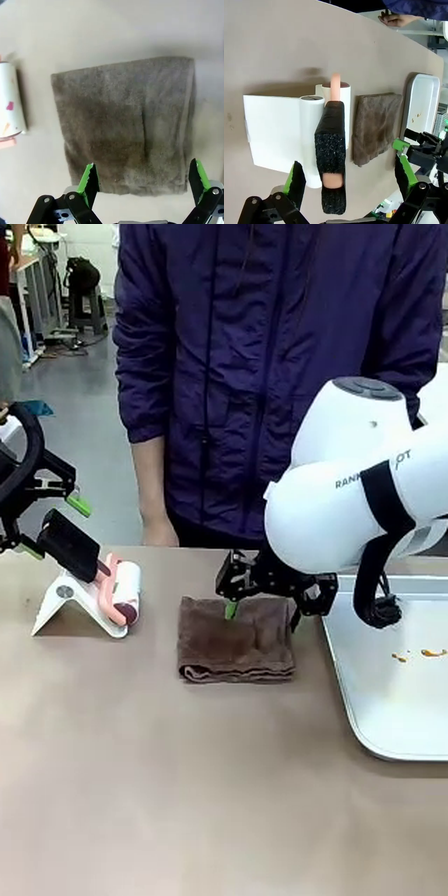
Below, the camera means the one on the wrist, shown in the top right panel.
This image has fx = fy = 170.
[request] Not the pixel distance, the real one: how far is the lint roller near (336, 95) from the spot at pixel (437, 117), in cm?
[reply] Roughly 193.3 centimeters
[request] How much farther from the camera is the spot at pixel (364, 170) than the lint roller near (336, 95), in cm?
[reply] Roughly 22.4 centimeters
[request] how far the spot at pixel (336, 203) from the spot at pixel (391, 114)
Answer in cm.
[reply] Roughly 33.9 centimeters
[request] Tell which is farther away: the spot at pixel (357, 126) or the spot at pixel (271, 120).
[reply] The spot at pixel (357, 126)
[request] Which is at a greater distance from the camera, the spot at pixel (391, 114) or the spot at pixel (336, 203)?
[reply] The spot at pixel (391, 114)
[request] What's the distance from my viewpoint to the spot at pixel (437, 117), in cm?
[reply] Roughly 173.1 centimeters
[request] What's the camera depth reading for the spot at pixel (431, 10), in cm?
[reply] Roughly 29.4 centimeters
